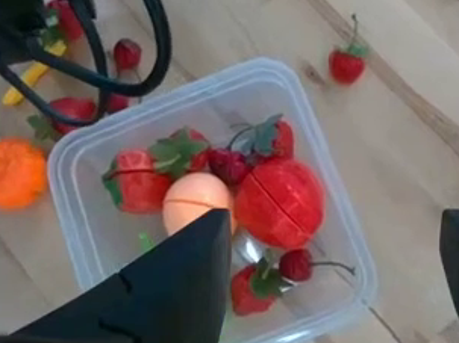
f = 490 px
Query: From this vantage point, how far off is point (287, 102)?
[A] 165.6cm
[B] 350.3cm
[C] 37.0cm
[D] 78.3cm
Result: C
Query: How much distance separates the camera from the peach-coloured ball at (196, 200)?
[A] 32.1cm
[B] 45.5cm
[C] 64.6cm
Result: A
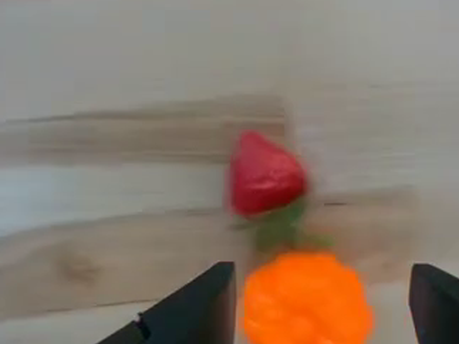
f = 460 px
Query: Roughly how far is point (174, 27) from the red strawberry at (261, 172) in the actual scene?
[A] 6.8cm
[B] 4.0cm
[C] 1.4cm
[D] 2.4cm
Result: A
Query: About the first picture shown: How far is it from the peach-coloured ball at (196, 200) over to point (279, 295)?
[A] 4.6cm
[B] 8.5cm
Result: B
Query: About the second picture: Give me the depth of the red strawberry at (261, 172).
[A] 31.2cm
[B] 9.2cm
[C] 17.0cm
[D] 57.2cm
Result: C
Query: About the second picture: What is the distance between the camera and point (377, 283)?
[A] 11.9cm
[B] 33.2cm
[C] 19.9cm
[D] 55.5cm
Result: C
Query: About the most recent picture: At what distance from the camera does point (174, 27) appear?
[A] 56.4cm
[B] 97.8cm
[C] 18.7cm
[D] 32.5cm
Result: C
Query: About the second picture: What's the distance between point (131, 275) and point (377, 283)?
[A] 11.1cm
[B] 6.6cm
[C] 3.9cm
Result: A
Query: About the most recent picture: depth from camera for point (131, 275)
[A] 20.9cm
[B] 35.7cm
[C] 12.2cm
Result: A
